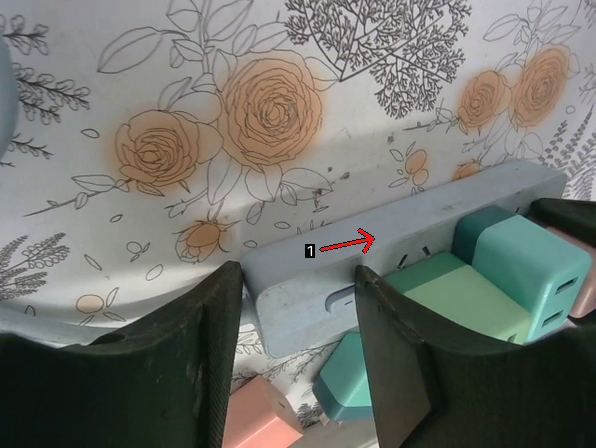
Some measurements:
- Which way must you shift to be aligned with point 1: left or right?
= right
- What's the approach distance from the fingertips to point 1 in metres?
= 0.013
